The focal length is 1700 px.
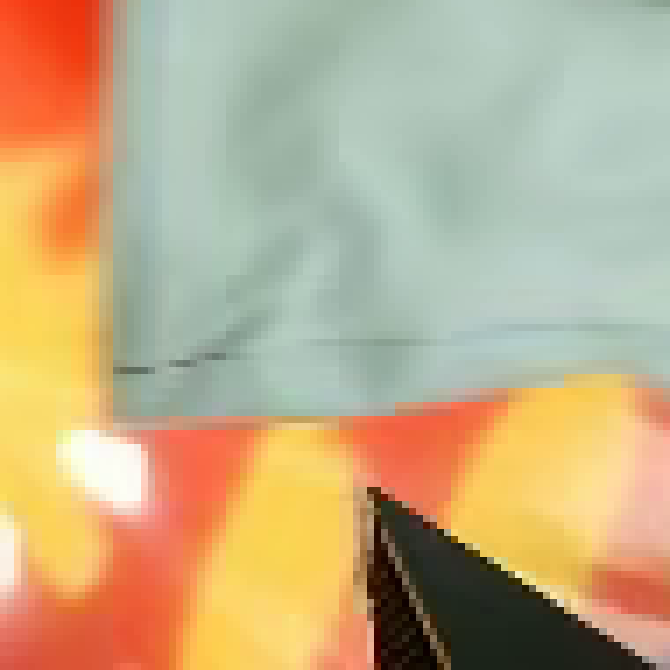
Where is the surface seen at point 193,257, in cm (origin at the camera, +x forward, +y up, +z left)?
(28.5, 1.3, 2.4)

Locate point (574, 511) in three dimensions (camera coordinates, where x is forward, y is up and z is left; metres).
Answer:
(0.413, -0.042, -0.057)

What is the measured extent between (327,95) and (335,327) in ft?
0.16

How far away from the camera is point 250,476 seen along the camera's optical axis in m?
0.32

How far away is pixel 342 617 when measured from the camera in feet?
1.18

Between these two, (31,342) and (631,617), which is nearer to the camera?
(31,342)

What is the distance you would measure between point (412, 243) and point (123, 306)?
0.07 m

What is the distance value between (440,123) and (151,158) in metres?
0.07

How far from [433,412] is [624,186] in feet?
0.21

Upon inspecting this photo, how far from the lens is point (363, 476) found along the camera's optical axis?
34.6 centimetres

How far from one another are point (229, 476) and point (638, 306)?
12.1 cm

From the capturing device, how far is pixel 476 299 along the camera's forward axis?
1.134 feet

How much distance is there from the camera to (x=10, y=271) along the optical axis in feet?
0.85

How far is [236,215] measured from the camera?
28.8 centimetres

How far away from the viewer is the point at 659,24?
1.152 ft

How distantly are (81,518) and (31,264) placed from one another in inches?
2.07

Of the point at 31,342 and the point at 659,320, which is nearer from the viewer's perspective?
the point at 31,342

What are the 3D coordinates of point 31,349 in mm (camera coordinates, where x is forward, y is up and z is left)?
(268, -2, 48)

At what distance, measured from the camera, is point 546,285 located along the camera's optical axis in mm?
362

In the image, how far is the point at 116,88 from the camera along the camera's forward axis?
258 millimetres

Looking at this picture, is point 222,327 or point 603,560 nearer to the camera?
point 222,327
